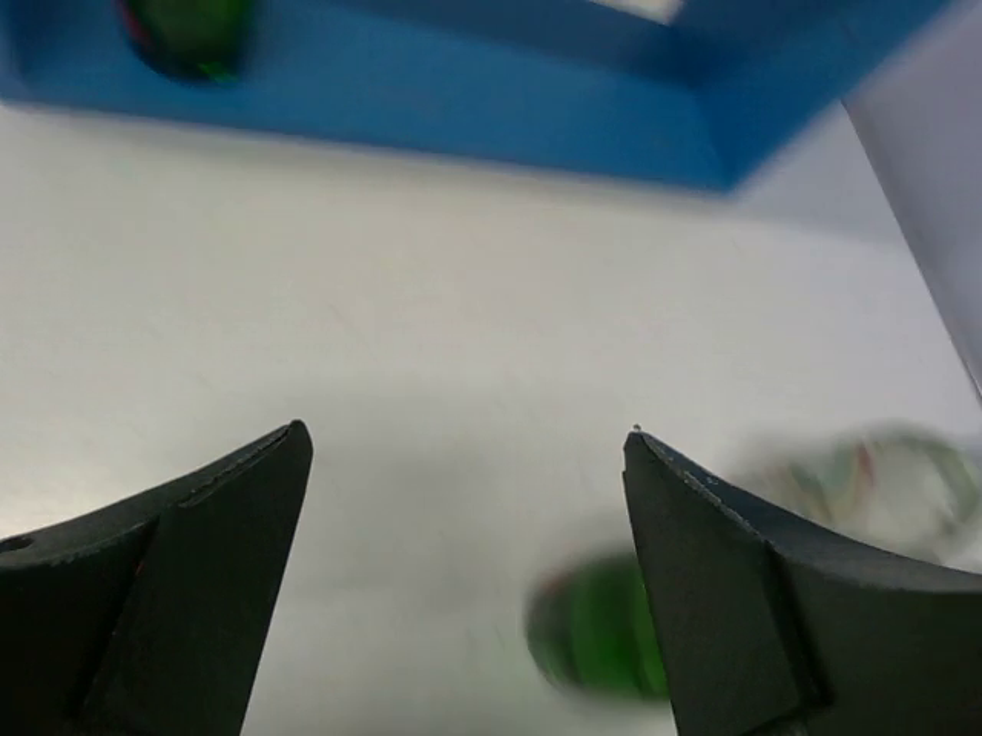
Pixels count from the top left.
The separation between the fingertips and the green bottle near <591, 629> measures 131 mm.
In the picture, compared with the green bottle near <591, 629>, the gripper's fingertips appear higher.
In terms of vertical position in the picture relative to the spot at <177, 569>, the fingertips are further up.
